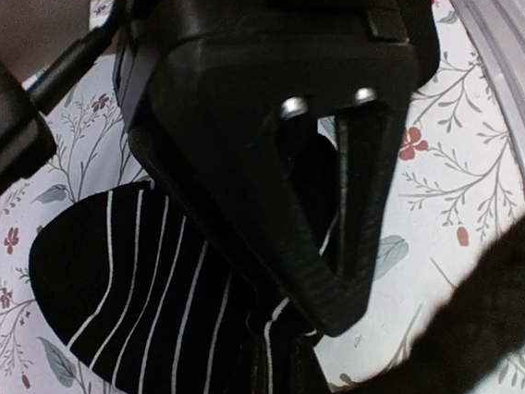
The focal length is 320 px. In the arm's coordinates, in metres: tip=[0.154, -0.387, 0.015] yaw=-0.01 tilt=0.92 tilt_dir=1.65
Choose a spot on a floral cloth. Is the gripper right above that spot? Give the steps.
Floral cloth: at (456, 197)
Going straight down, the gripper lands at: (278, 350)
Error right in the image ≈ 0.075 m
Error up in the image ≈ 0.055 m
Image right, in the arm's axes = (cos(yaw), sin(yaw)) = (cos(-0.01), sin(-0.01)) = (1.000, -0.010)
Image up, in the arm's axes = (-sin(yaw), cos(yaw)) = (0.010, 1.000)
Move = error right * image right + error up * image up = 0.075 * (1.000, -0.010) + 0.055 * (0.010, 1.000) = (0.076, 0.054) m
New position = tip + move = (0.154, -0.387) + (0.076, 0.054) = (0.230, -0.333) m
Distance to move = sqrt(0.076^2 + 0.054^2) = 0.093 m
Lined up (within 0.02 m)? 0.093 >= 0.02, so no
